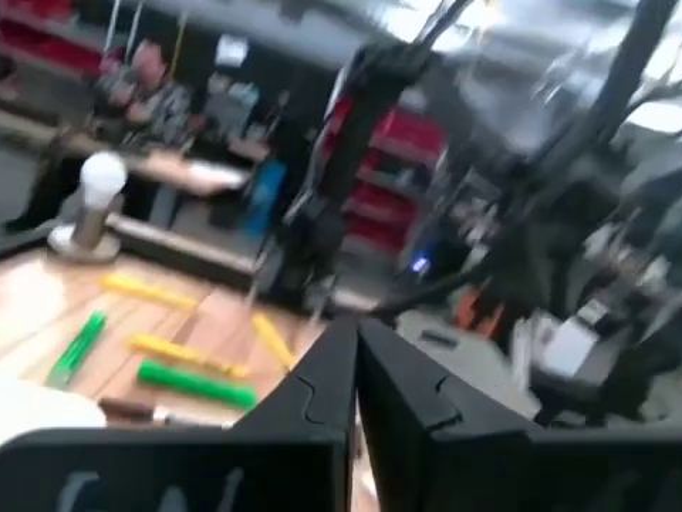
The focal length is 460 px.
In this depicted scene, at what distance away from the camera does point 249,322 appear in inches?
26.08

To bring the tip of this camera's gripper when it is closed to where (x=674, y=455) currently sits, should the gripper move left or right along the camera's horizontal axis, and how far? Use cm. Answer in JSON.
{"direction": "right", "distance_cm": 2.2}

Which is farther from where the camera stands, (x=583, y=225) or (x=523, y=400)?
(x=523, y=400)

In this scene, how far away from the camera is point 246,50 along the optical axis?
3859 mm

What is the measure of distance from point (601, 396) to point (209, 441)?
953mm

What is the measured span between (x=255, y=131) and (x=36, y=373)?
3748 mm

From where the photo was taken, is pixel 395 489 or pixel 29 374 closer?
pixel 395 489

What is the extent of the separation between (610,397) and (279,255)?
0.63 metres

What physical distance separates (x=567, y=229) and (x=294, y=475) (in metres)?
0.41

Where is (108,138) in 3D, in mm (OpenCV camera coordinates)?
(-1059, -533, 2037)

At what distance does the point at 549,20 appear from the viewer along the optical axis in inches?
130.32

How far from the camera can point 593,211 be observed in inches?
15.19

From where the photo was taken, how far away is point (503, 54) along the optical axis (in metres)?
3.38

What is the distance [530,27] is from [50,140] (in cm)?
316.0

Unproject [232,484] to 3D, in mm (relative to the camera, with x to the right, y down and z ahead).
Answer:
(-8, 18, 35)

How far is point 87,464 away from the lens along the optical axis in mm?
34

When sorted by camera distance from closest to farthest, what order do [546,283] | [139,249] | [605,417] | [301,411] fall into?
[301,411] → [546,283] → [139,249] → [605,417]

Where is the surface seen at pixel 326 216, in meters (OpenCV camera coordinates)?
(-0.024, -0.060, 0.712)

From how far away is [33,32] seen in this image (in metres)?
3.70

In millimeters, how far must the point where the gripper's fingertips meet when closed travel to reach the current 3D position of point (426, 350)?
612

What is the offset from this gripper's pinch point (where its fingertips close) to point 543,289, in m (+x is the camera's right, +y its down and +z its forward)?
(0.153, 0.006, 0.257)

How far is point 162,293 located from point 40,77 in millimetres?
1960

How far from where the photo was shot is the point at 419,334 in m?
0.70

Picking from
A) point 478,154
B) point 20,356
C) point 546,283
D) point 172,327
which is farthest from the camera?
point 172,327

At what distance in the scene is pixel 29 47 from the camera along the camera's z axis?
372.5 centimetres

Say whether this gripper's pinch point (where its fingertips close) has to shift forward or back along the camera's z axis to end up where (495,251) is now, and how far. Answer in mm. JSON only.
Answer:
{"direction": "forward", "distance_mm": 280}

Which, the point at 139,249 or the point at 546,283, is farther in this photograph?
the point at 139,249
